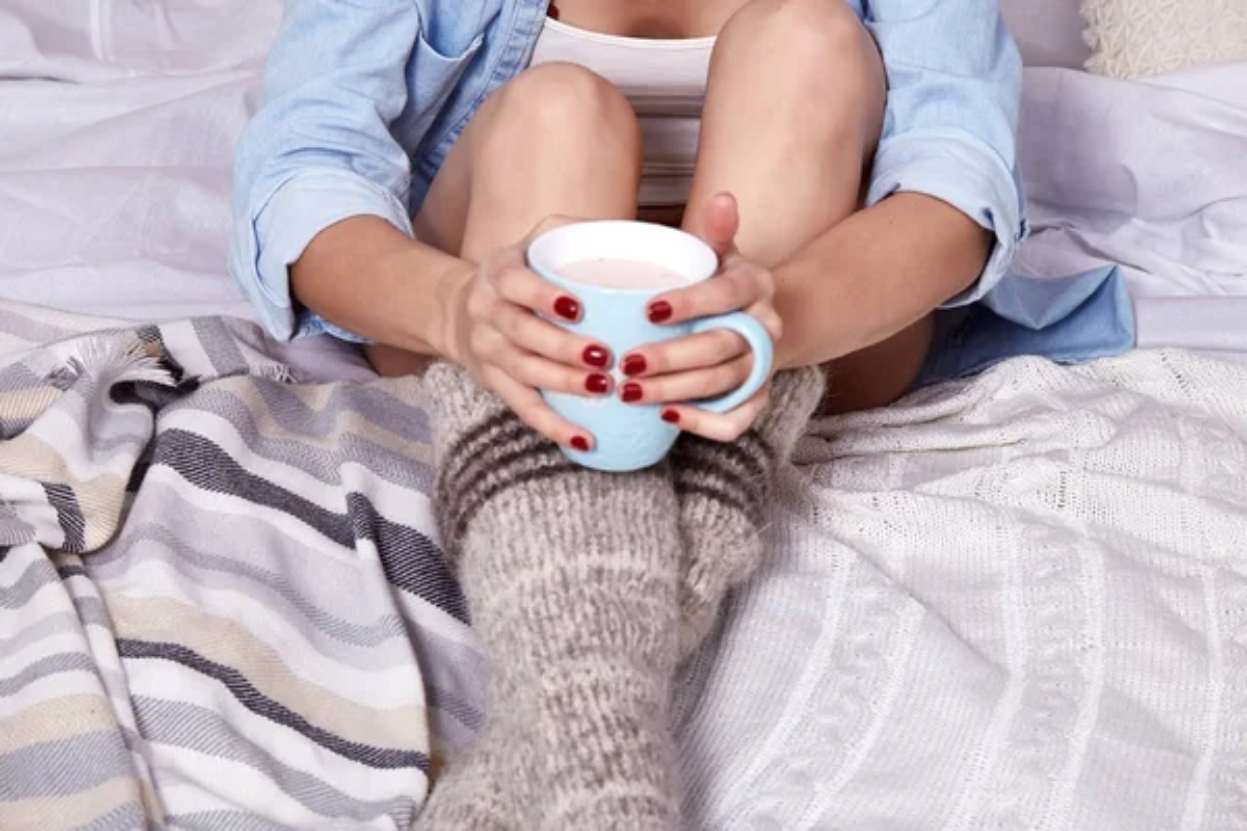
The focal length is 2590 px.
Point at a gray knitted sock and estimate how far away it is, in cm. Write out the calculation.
Location: (732, 499)
Endpoints: (680, 657), (788, 372)
Size in pixels = sqrt((788 - 680)^2 + (657 - 372)^2) = 305 px
Actual size ≈ 16.0 cm
Depth = focal length * actual size / size in pixels = 2590 * 16.0 / 305 = 135.9 cm
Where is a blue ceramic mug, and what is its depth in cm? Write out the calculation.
Location: (637, 331)
Endpoints: (620, 221), (653, 464)
Size in pixels = sqrt((653 - 620)^2 + (464 - 221)^2) = 245 px
Actual size ≈ 11.6 cm
Depth = focal length * actual size / size in pixels = 2590 * 11.6 / 245 = 122.6 cm
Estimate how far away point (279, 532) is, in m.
1.457
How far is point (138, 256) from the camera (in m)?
1.748
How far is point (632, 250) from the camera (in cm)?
123.0
